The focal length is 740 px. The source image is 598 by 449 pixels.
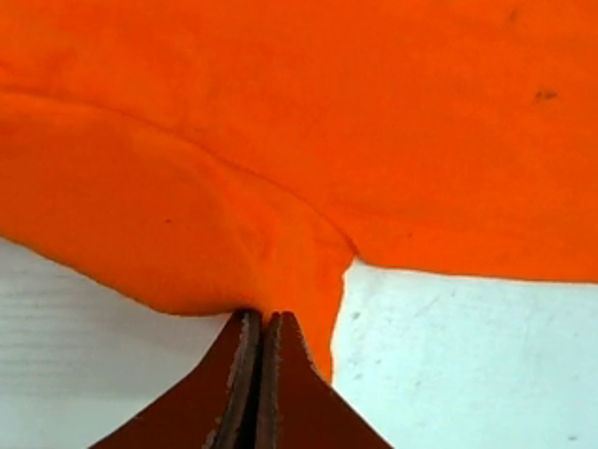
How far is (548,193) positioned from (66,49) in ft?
0.698

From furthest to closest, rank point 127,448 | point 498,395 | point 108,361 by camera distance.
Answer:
point 498,395 > point 108,361 > point 127,448

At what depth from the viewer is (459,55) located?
0.295m

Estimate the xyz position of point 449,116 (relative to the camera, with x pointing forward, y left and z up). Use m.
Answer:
(0.299, -0.060, 0.043)

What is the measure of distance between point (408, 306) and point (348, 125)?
0.084 meters

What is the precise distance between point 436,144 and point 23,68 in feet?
0.519

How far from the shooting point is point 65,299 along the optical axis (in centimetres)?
24.7

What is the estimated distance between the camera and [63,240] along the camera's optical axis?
0.750 ft

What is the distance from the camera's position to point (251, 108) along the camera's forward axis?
10.21 inches

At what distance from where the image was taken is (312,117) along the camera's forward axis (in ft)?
0.889

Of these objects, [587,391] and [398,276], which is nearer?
[398,276]

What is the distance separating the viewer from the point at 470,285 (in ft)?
1.070

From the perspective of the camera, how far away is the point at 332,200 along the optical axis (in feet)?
0.927

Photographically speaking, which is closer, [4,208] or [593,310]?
[4,208]

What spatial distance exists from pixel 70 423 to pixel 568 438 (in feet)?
0.823

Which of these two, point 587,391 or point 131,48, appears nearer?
point 131,48

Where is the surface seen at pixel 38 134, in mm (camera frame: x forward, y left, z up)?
(219, 77, 26)

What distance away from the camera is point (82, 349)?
25.3 cm

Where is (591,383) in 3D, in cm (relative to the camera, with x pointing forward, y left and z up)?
(37.5, -14.9, -8.1)

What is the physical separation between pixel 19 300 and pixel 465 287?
18.4cm

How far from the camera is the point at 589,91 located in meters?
0.331

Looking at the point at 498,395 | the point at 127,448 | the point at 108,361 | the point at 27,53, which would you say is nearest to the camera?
the point at 127,448

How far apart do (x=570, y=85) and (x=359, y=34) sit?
111 mm
